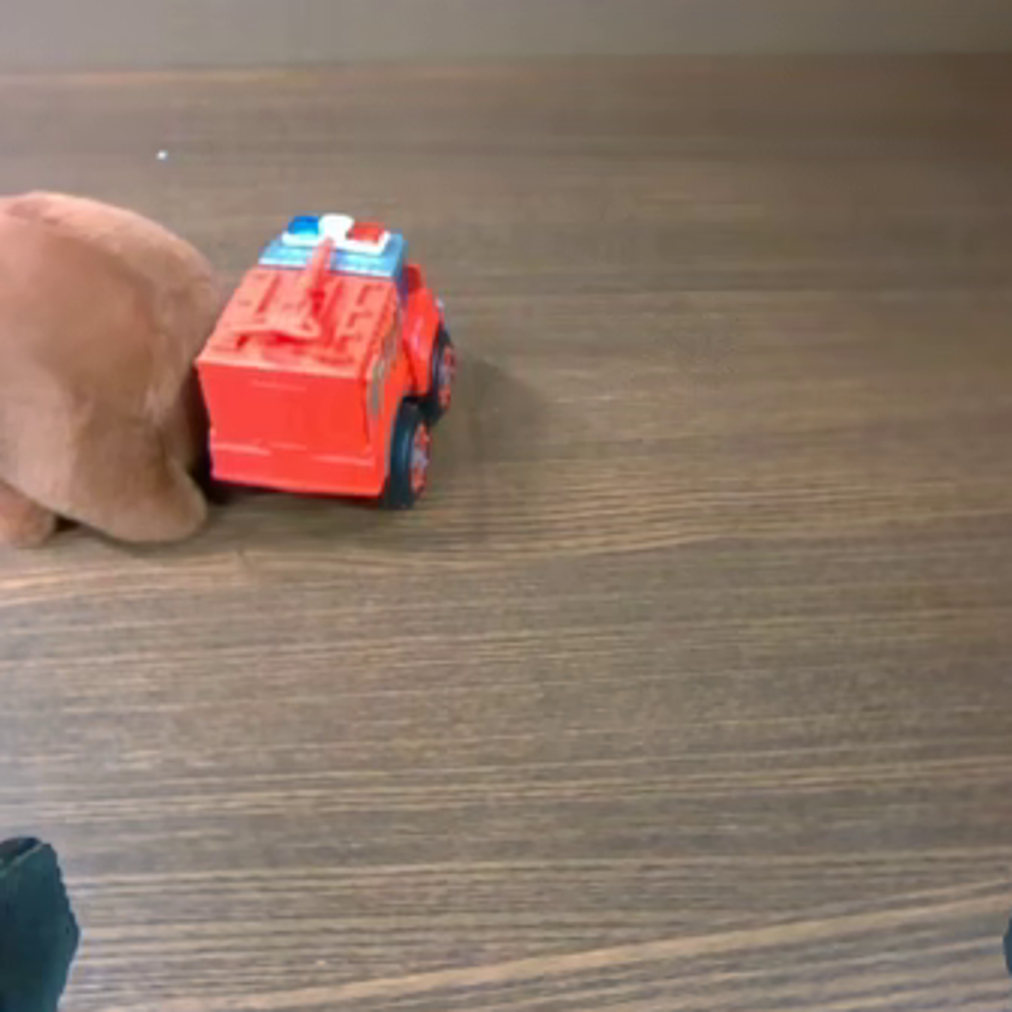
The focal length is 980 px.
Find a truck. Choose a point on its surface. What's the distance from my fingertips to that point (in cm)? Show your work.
Where the fingertips would meet: at (535, 894), depth ~ 9.5 cm
Truck: at (322, 355), depth ~ 25.8 cm
Forward = object depth - fingertip depth = 25.8 - 9.5 = 16.3 cm
Right of the fingertips ~ -5.7 cm
Down from the fingertips ~ -8.3 cm
Total distance = sqrt(forward**2 + right**2 + down**2) = sqrt(16.3**2 + (-5.7)**2 + (-8.3)**2) = 19.2 cm
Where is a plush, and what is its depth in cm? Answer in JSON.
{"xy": [52, 358], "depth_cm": 26.0}
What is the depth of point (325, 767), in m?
0.252
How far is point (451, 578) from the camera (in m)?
0.298
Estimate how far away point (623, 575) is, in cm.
30.2
